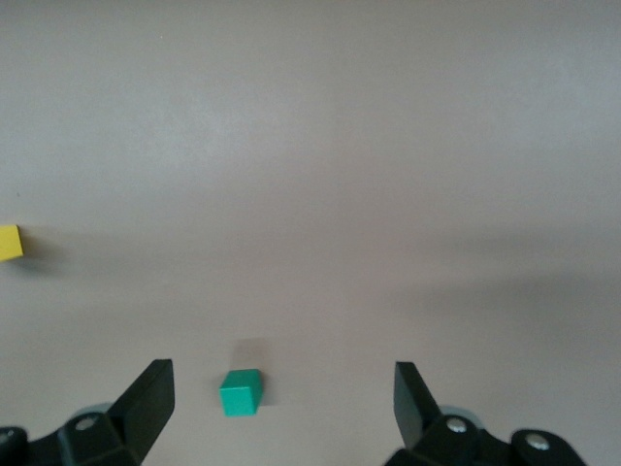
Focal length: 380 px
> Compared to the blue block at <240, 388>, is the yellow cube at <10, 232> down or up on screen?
up
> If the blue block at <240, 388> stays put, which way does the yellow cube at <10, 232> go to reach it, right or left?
right
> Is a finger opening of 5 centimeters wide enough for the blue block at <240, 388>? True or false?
false
